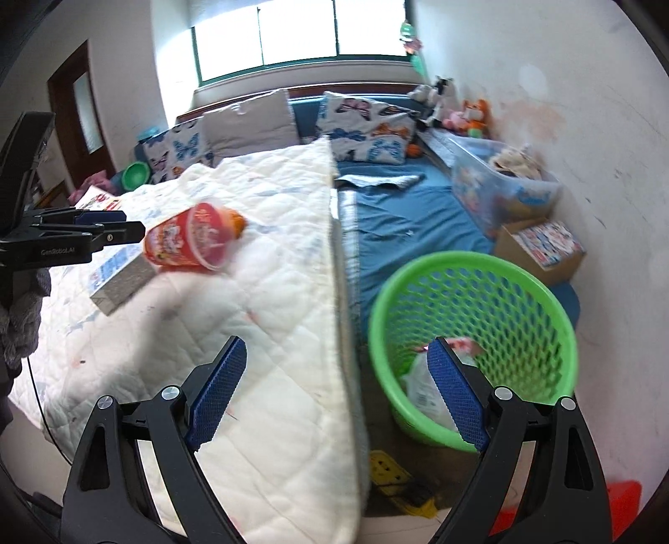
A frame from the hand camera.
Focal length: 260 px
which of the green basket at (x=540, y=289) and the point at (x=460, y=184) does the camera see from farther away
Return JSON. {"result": "point at (x=460, y=184)"}
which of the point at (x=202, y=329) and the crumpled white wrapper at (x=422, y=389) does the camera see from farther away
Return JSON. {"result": "crumpled white wrapper at (x=422, y=389)"}
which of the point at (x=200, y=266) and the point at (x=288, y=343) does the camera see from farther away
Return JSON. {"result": "point at (x=200, y=266)"}
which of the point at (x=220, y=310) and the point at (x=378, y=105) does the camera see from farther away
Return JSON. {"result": "point at (x=378, y=105)"}
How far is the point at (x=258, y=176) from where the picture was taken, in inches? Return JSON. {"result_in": 19.4}
